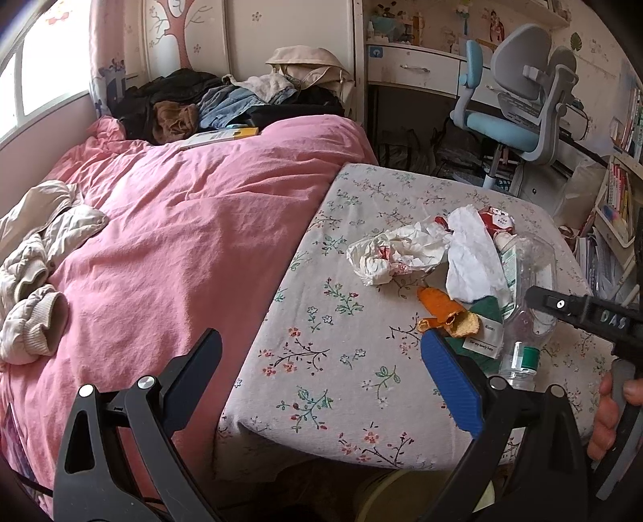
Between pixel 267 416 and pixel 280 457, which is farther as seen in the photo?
pixel 280 457

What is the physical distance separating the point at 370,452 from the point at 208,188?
1.362 feet

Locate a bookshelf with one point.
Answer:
(619, 193)

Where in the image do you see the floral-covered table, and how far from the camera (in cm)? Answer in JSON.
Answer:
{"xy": [342, 361], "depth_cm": 20.3}

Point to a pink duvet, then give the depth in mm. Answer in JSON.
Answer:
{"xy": [181, 241], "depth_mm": 257}

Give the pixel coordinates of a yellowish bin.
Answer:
(402, 494)

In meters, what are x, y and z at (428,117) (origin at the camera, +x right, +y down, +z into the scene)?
(0.688, -0.920, 1.271)

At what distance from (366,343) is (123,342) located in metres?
0.24

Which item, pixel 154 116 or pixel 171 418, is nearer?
pixel 171 418

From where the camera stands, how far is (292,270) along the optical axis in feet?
0.93

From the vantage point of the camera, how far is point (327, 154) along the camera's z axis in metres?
0.48

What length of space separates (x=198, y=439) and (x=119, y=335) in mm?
128

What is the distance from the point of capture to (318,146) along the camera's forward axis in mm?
499

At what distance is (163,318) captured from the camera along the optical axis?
209mm

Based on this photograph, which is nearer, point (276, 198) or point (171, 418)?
point (171, 418)

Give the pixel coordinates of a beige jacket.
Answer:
(36,261)

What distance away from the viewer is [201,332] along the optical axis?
207 mm

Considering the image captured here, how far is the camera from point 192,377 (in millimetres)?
78

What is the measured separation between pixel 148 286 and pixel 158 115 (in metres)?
0.99

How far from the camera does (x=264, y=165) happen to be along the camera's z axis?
0.40 metres

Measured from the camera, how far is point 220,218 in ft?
0.94

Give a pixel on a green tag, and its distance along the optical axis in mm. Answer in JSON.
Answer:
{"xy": [488, 325], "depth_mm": 176}

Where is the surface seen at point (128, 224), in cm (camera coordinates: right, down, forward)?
(-30.6, -6.0, 30.6)
